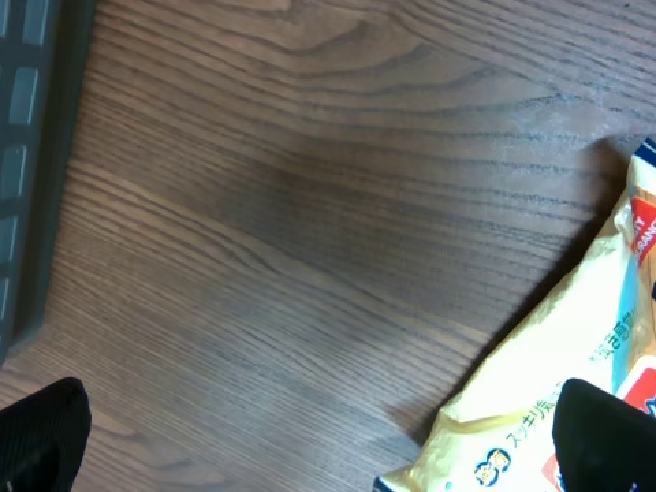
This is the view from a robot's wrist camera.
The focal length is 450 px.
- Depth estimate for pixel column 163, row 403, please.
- 0.285 m
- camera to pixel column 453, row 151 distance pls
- 0.217 m
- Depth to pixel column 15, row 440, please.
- 0.067 m
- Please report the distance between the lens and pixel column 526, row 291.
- 0.225 m
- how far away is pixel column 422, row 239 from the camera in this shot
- 0.230 m
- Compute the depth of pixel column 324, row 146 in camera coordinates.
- 0.228 m
